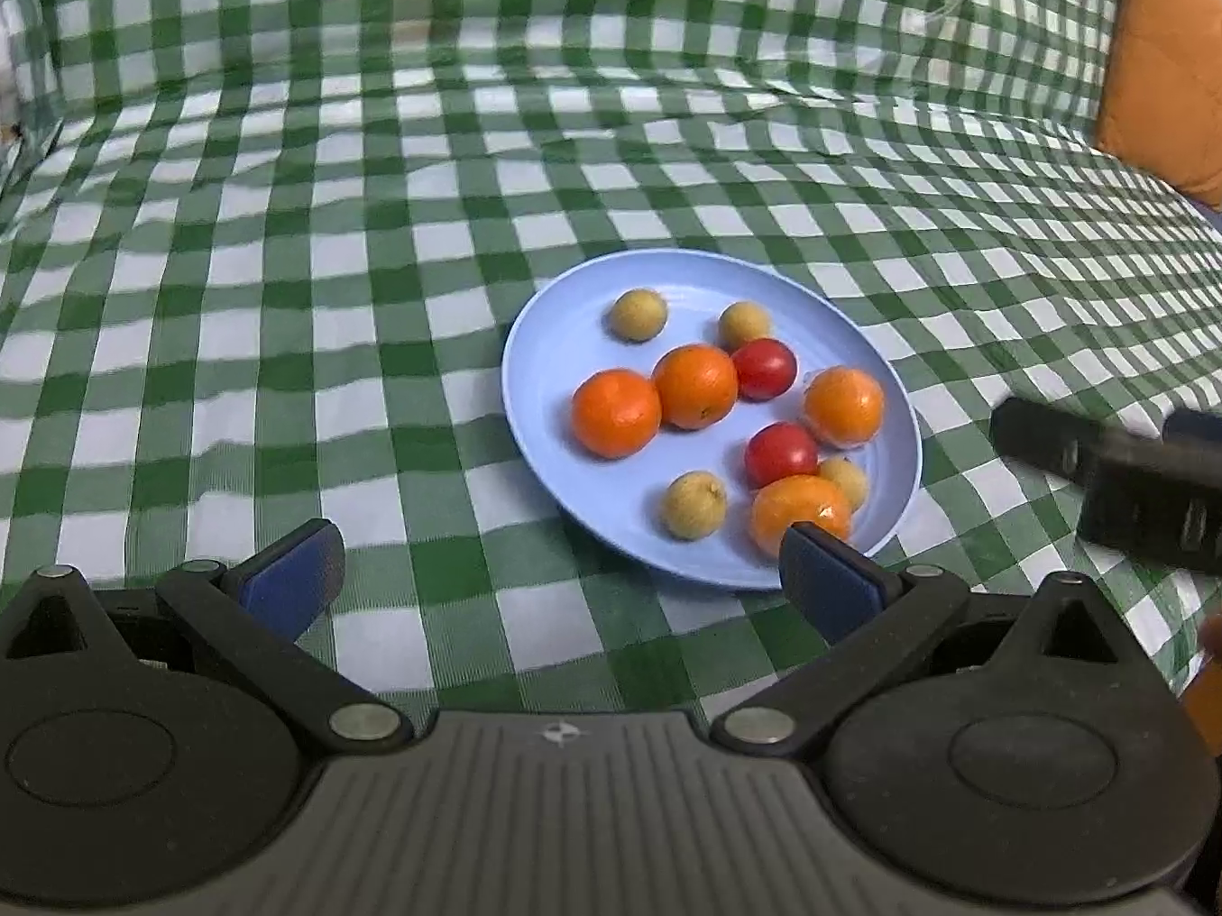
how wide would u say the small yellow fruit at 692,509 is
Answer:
2.6 cm
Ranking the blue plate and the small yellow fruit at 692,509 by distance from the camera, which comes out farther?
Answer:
The blue plate
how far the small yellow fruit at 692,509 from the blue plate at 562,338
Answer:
11.1 cm
